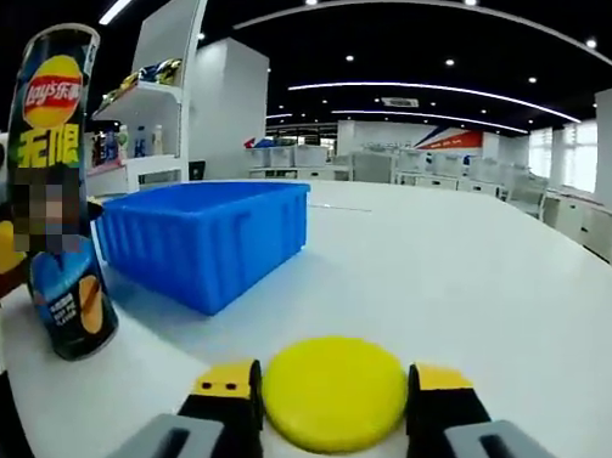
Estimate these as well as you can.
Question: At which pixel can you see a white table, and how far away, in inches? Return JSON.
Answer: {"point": [495, 314], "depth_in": 6}

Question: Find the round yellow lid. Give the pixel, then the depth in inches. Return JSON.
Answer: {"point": [333, 393], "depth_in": 3}

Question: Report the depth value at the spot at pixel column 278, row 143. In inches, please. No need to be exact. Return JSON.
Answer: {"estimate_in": 110}

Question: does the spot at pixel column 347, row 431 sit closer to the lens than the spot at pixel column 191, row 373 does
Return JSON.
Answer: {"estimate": true}

